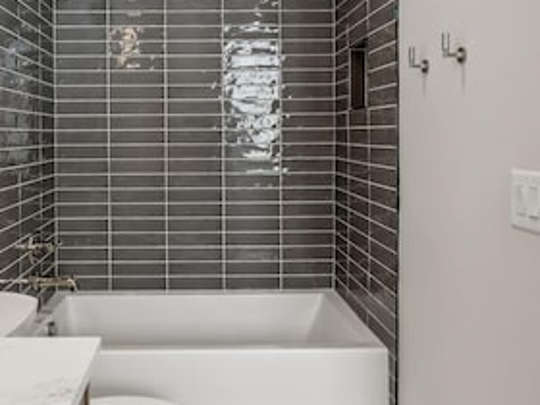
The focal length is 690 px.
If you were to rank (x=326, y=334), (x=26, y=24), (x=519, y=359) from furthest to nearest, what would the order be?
(x=326, y=334) > (x=26, y=24) > (x=519, y=359)

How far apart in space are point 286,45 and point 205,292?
1212 millimetres

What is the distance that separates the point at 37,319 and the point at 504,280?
5.91 ft

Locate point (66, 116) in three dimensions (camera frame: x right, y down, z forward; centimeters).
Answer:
(-95, -40, 313)

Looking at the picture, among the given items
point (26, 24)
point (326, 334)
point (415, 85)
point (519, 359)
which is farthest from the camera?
point (326, 334)

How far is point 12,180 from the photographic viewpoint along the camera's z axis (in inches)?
95.7

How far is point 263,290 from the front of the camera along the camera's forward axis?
3.30m

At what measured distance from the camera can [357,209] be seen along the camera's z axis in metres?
2.89

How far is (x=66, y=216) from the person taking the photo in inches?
125

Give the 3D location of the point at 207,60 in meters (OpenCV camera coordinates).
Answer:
(-0.29, -0.66, 3.18)

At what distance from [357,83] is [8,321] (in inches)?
67.1

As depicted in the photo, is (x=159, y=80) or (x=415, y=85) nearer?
(x=415, y=85)

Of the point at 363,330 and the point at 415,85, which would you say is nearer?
the point at 415,85

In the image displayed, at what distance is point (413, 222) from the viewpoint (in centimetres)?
217

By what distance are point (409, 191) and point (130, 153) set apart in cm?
148

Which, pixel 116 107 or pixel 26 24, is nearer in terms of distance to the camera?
pixel 26 24

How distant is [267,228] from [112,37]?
1.15m

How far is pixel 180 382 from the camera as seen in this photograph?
2465mm

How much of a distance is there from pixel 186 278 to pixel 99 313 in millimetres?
429

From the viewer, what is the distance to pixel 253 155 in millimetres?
3249

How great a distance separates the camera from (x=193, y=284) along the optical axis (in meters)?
3.27

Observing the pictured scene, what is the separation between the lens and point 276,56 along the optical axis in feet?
10.5

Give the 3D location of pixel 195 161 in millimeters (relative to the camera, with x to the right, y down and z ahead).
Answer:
(-352, -197, 3223)
